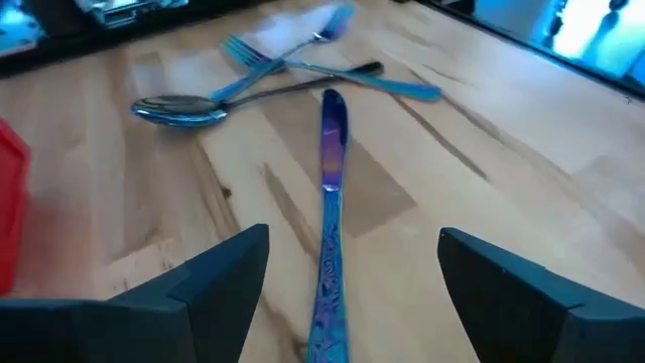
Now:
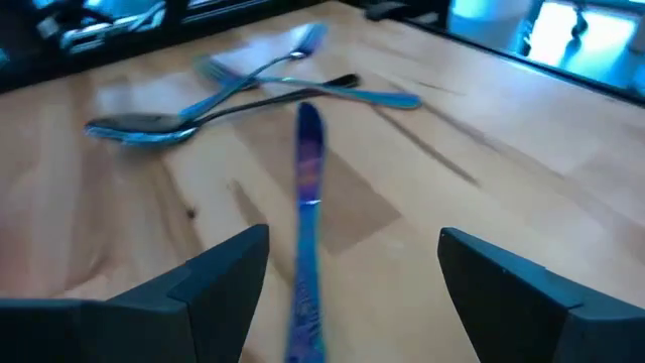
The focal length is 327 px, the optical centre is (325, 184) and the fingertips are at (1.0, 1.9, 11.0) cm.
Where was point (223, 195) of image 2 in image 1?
[254, 176]
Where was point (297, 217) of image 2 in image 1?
[322, 202]
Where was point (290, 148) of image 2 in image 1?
[315, 135]
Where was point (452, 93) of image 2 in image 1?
[471, 85]
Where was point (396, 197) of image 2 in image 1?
[412, 186]
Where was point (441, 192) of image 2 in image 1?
[454, 184]
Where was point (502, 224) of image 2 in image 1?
[507, 218]
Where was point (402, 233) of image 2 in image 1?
[417, 220]
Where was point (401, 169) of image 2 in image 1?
[418, 161]
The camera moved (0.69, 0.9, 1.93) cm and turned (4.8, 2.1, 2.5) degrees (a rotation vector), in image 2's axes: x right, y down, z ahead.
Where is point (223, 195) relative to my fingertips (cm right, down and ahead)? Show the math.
In image 1: (254, 176)
Lens distortion: small
Without the rotation = (254, 176) rotated by (-4.8, -2.1, -2.5) degrees = (242, 207)
Shift in x = 242 - 223 = 19 px
Pixels from centre = 242 - 325 = -83 px
Depth = (focal length * move right - pixels from centre * move ahead) / shift = (327 * 0.69 - (-83) * 1.93) / 19 = (225.63 - (-160.19)) / 19 = 385.82 / 19 = 20.3 cm
Right of the camera = (x - centre x) * depth / focal length = (223 - 325) * 20.3 / 327 = -6.3 cm
Down from the camera = (y - centre y) * depth / focal length = (195 - 184) * 20.3 / 327 = 0.7 cm
Offset = (right, down, depth) - fingertips = (-6.3, 0.7, 20.3) - (1.0, 1.9, 11.0) = (-7.3, -1.2, 9.3) cm
Would closing now pinch that exact spot? no
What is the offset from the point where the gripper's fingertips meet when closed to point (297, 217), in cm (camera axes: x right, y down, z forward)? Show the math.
In image 1: (322, 202)
Lens distortion: small
Without the rotation = (322, 202) rotated by (-4.8, -2.1, -2.5) degrees = (311, 230)
Shift in x = 311 - 297 = 14 px
Pixels from centre = 311 - 325 = -14 px
Depth = (focal length * move right - pixels from centre * move ahead) / shift = (327 * 0.69 - (-14) * 1.93) / 14 = (225.63 - (-27.02)) / 14 = 252.65 / 14 = 18.0 cm
Right of the camera = (x - centre x) * depth / focal length = (297 - 325) * 18.0 / 327 = -1.5 cm
Down from the camera = (y - centre y) * depth / focal length = (217 - 184) * 18.0 / 327 = 1.8 cm
Offset = (right, down, depth) - fingertips = (-1.5, 1.8, 18.0) - (1.0, 1.9, 11.0) = (-2.5, -0.1, 7.0) cm
Would closing now pinch that exact spot? no
